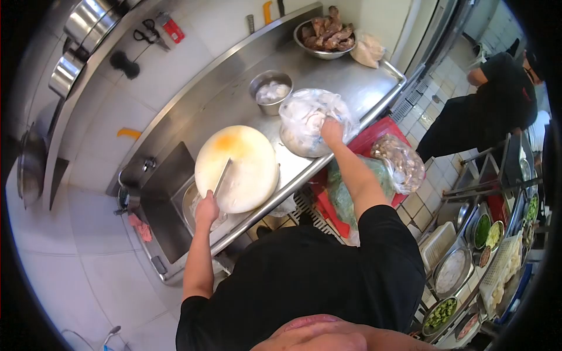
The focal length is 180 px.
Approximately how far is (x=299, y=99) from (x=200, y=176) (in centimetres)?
52.0

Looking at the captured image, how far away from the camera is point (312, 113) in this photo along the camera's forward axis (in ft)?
2.425

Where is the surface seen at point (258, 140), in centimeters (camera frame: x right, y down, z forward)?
(-9.4, -10.4, 71.8)

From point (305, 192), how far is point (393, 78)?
1054mm

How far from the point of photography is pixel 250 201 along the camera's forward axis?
2.263 feet

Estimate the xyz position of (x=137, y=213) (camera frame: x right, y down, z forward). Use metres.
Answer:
(-0.865, 0.283, 0.800)

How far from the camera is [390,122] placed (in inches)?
34.89

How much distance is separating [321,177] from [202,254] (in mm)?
682

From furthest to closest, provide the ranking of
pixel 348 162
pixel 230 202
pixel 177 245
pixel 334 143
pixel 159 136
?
pixel 177 245, pixel 159 136, pixel 230 202, pixel 334 143, pixel 348 162

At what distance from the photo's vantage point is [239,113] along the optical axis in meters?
0.995

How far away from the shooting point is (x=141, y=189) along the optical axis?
0.886m

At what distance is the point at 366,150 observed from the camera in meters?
0.985

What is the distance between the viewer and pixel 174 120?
2.720 ft

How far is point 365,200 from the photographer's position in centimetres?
38.4

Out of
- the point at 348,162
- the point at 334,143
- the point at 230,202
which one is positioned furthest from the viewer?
the point at 230,202

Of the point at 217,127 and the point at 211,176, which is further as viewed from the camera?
the point at 217,127

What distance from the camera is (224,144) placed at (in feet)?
2.397

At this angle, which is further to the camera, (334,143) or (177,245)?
(177,245)

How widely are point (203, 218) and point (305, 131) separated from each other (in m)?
0.474

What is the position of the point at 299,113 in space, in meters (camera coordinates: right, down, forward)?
(0.070, -0.208, 0.699)

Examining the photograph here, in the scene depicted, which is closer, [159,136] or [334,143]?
[334,143]

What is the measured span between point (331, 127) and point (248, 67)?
0.608 m

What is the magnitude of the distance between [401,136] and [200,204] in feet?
3.737
